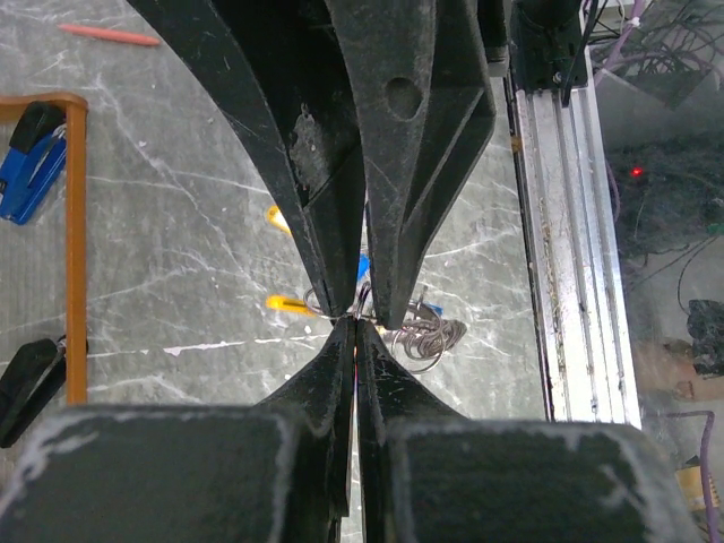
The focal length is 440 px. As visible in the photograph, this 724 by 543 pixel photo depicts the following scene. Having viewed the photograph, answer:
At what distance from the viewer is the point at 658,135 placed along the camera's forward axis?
504 mm

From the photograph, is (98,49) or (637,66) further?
(98,49)

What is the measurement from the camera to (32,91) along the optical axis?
0.578m

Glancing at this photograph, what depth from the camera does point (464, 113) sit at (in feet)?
0.439

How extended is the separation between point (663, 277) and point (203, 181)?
546 millimetres

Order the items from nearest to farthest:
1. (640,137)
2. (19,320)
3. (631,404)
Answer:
1. (631,404)
2. (640,137)
3. (19,320)

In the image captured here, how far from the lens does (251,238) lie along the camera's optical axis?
53.0 centimetres

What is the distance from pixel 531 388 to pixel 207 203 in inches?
17.09

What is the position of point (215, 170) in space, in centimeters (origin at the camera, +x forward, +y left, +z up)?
(54.3, 17.9, 12.8)

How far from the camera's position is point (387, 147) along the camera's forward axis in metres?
0.104

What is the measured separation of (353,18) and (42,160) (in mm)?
608

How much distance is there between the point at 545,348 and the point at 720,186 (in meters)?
0.270

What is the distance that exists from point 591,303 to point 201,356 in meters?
0.448

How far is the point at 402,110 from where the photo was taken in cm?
9.7

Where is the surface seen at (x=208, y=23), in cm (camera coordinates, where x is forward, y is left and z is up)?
(9.0, 3.1, 5.2)

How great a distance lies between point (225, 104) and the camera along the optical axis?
0.360 ft

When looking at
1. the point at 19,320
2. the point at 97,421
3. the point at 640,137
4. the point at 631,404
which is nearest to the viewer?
the point at 97,421

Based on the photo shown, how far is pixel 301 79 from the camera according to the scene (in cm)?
11.7

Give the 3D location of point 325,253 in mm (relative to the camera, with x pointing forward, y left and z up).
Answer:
(138, 11, 6)

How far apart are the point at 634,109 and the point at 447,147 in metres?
0.497

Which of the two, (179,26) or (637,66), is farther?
(637,66)

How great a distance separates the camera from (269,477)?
0.032m

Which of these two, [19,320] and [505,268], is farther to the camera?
[19,320]
